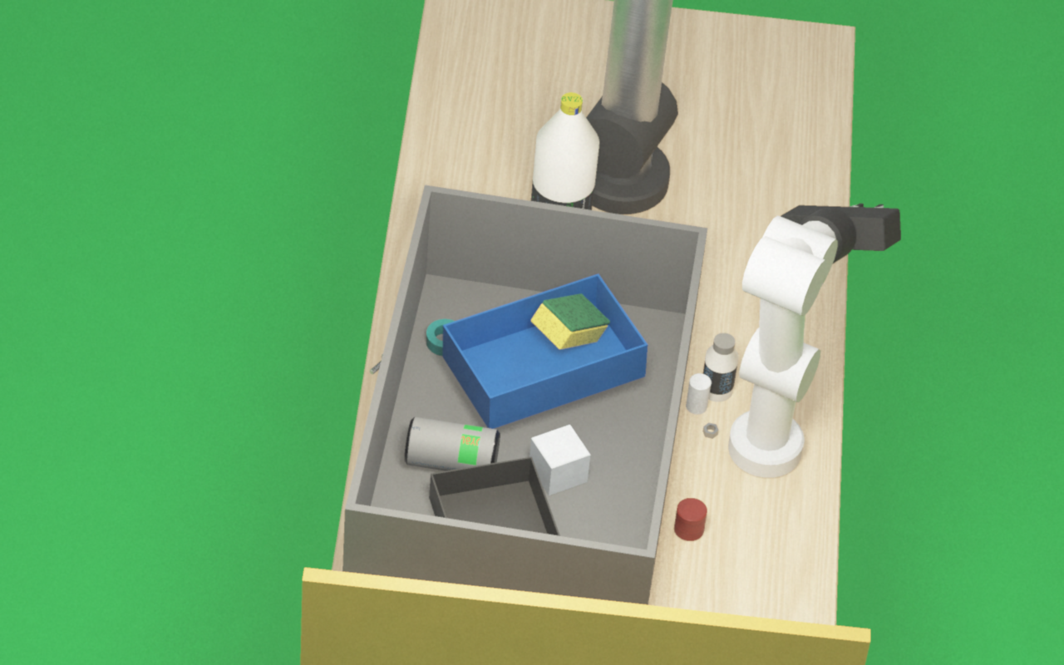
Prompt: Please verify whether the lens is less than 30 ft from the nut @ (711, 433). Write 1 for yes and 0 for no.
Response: 1

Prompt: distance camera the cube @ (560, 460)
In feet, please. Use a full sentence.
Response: Relative to the camera, the cube @ (560, 460) sits at a depth of 14.9 ft.

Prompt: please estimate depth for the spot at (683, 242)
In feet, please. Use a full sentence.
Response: In camera coordinates, the spot at (683, 242) has a depth of 15.4 ft.

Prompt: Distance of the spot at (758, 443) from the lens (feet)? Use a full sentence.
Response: The camera's distance to the spot at (758, 443) comes out to 15.1 ft.

